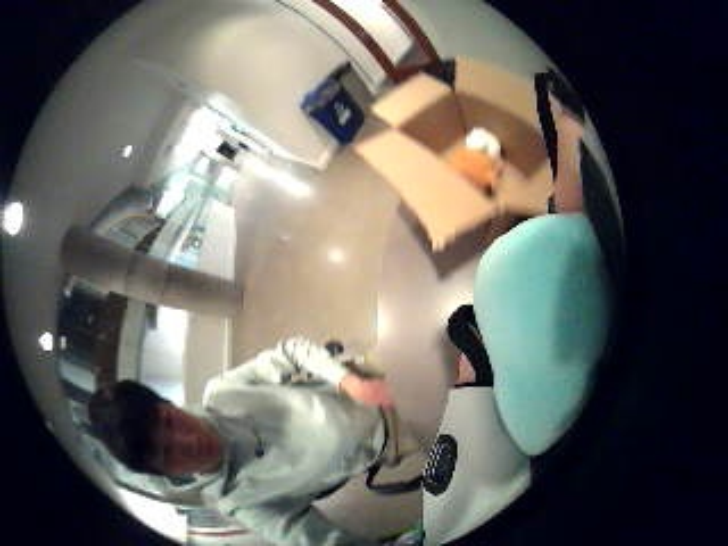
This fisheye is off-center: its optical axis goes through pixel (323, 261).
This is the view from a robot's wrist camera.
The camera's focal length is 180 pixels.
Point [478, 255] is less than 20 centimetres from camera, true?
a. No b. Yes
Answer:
a. No
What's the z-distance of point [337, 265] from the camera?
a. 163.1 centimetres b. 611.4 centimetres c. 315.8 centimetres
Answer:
a. 163.1 centimetres
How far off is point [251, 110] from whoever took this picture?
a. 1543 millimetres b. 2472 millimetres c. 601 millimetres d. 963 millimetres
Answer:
a. 1543 millimetres
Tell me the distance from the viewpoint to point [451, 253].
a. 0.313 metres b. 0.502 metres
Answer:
a. 0.313 metres
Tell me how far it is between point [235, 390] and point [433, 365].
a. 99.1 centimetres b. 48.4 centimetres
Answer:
b. 48.4 centimetres
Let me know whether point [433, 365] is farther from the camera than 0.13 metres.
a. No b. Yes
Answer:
b. Yes
